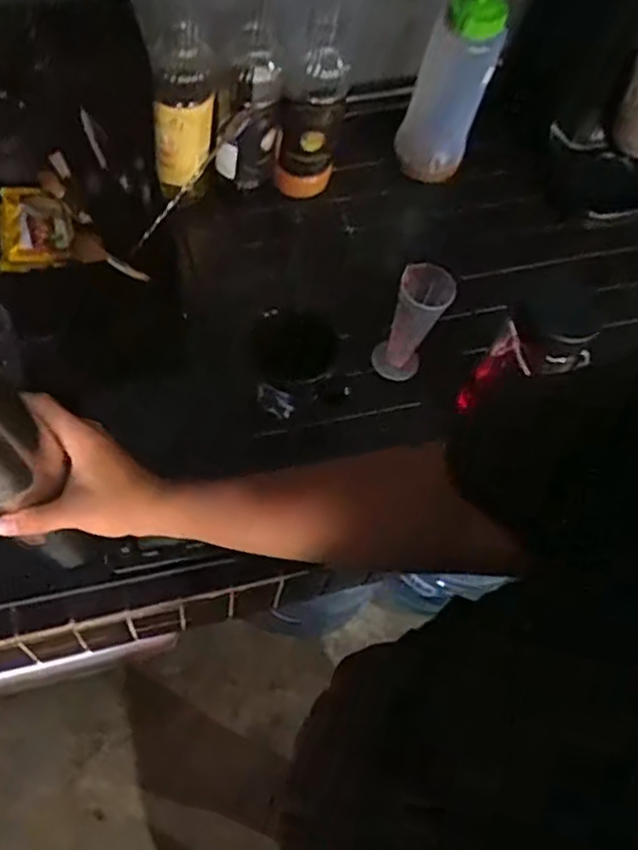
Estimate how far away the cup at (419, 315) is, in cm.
73.7
